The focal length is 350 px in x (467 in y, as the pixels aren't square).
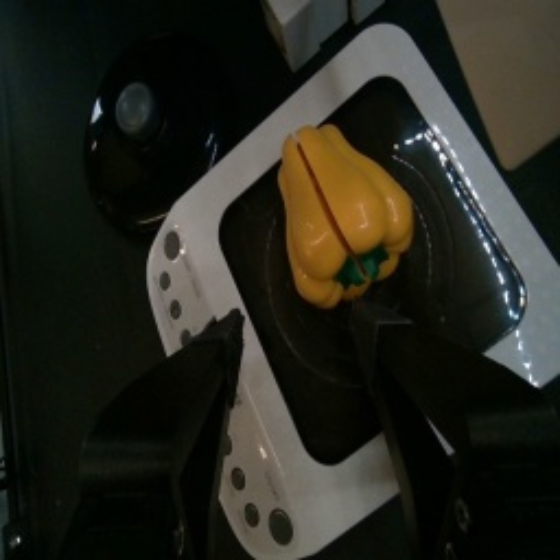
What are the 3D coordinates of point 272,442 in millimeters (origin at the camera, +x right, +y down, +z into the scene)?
(-4, 57, 167)

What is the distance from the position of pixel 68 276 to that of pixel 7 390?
74 mm

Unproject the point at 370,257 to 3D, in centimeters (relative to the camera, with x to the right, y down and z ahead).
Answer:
(3.6, -0.9, 13.6)

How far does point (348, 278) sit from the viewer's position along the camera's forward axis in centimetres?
13.9

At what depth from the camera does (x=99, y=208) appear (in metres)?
0.229

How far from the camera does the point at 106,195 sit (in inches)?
8.87

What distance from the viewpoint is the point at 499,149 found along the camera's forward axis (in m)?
0.186

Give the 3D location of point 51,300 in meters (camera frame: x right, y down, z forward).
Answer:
(-0.162, 0.007, 0.242)

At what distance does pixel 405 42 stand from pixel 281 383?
14.5 centimetres

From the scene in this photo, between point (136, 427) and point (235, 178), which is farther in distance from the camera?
point (235, 178)

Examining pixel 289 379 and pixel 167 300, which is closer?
pixel 289 379

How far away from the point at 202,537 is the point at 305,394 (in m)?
0.075

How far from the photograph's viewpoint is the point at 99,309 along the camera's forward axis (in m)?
0.232

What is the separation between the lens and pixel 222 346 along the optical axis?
0.117 metres

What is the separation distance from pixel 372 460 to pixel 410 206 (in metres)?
0.085

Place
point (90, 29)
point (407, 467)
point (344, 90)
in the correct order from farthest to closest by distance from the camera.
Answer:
1. point (90, 29)
2. point (344, 90)
3. point (407, 467)

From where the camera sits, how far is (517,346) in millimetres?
146

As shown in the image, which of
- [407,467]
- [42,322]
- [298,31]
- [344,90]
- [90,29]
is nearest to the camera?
[407,467]

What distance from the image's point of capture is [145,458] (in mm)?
70

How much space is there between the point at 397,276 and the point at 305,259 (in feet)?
0.171

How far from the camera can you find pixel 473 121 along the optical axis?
19.0cm

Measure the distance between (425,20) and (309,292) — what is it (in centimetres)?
15.5

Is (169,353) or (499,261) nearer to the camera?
(499,261)
